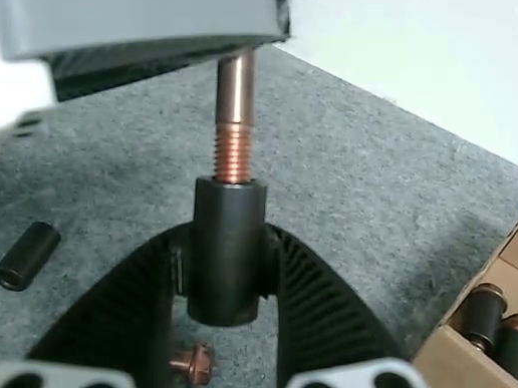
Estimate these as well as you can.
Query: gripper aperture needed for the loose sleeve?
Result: That'd be about 0.7 inches.
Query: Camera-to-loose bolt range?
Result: Close to 7.9 inches.
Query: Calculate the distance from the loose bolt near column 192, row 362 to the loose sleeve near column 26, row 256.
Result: Around 3.9 inches.
